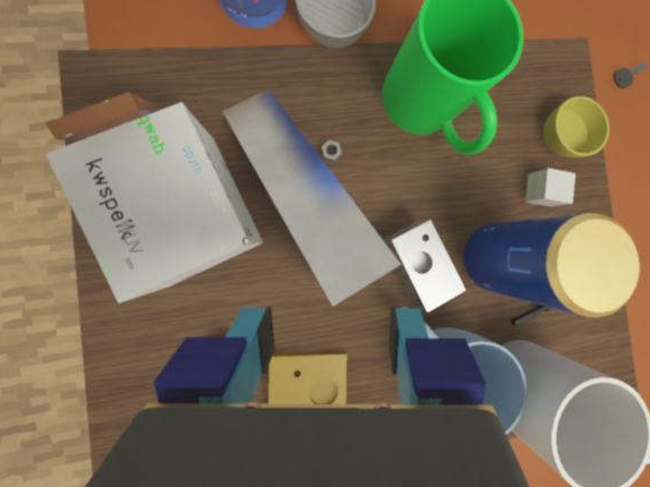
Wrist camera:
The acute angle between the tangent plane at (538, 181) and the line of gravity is 0°.
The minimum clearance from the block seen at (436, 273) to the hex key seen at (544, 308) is 72 millimetres.
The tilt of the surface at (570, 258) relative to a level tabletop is 0°.
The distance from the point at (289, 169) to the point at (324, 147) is 64 millimetres.
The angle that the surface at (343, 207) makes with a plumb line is 56°.
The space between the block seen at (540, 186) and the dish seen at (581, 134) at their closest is 20 millimetres.
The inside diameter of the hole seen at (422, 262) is 19 millimetres.
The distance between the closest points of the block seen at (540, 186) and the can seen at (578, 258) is 32 millimetres.
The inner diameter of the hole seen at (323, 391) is 25 millimetres.
